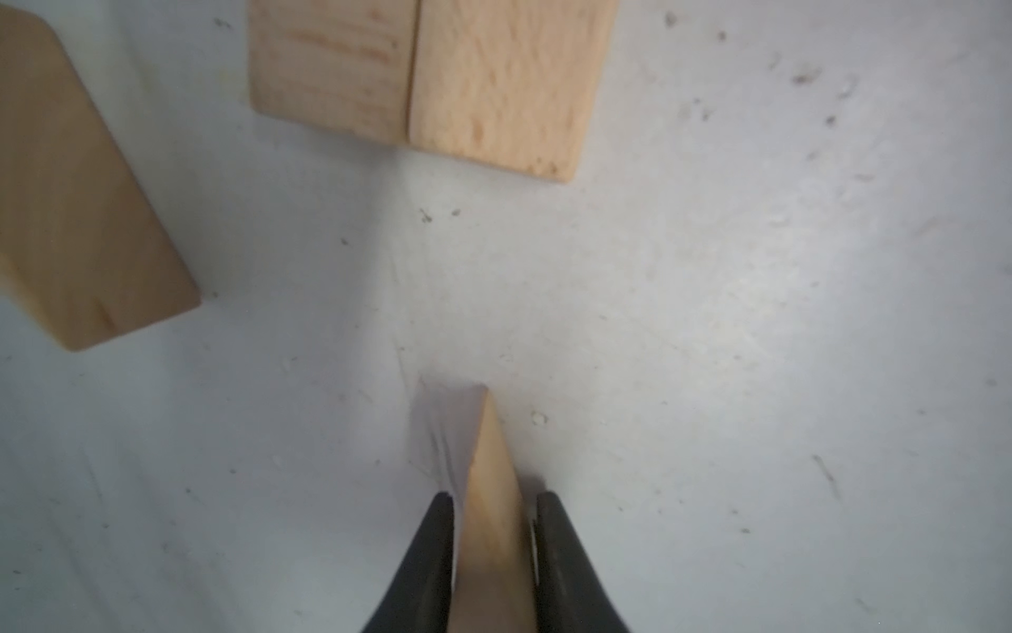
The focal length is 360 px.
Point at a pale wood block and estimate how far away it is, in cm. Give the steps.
Position in the image: (507, 60)
Edge pixels: (415, 57), (595, 91)
Span in the image = √((595 - 415)² + (91 - 57)²) = 183 px
Actual span ≈ 2.9 cm
Distance = focal length × actual span / span in the image = 360 × 2.9 / 183 = 5.7 cm
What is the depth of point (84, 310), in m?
0.07
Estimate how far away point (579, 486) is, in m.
0.09
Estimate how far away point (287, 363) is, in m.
0.10
